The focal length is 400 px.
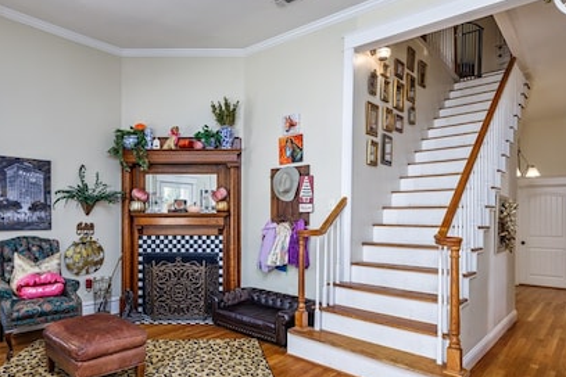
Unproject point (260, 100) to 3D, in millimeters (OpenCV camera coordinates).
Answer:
(-311, -1052, 4944)

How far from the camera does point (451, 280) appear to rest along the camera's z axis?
2.92m

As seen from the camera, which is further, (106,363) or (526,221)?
(526,221)

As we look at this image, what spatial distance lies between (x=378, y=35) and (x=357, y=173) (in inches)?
51.9

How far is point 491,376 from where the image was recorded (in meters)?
3.39

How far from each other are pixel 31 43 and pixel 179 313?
11.2ft

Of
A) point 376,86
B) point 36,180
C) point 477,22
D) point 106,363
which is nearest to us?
point 106,363

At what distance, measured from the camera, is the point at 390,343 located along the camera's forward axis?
3.28 metres

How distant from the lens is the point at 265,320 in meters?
3.88

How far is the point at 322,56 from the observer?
449cm

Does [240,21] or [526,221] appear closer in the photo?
[240,21]

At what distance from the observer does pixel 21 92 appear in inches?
153

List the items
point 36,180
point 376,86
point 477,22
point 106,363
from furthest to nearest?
point 477,22 > point 376,86 > point 36,180 > point 106,363

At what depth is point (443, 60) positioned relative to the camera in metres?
6.41

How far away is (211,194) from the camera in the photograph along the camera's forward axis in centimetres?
487

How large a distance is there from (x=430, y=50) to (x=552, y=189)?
4.27 meters

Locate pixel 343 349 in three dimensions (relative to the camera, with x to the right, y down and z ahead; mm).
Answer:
(468, 1308, 3236)

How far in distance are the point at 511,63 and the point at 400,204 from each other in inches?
79.1

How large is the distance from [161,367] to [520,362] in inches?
122

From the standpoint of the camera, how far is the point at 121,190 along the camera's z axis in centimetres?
470

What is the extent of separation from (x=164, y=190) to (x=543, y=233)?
725 centimetres

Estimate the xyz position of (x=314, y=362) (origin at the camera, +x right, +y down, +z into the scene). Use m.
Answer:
(0.25, 1.50, 3.41)

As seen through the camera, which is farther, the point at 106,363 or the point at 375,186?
the point at 375,186
